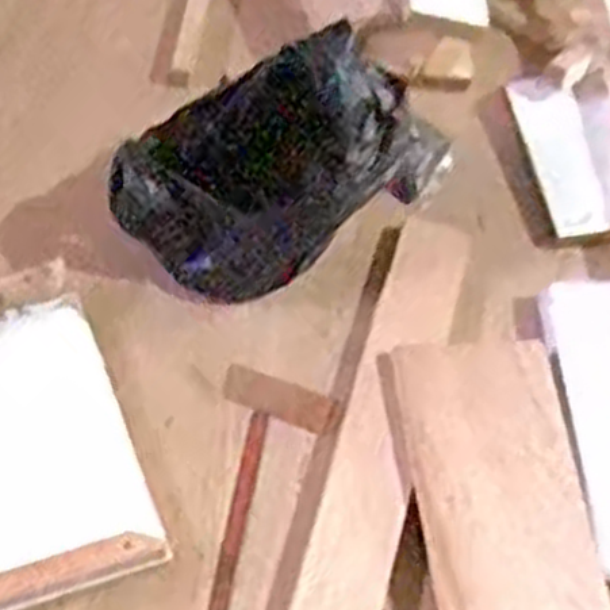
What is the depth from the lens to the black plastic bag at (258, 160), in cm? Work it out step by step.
Edge pixels: (144, 246), (403, 79)
Physical span across the view: about 21.6 cm
Span in the image = sqrt((403 - 144)^2 + (246 - 79)^2) = 308 px
Focal length: about 1060 px
Distance from the camera = focal length * physical span / span in the image = 1060 * 21.6 / 308 = 74.3 cm
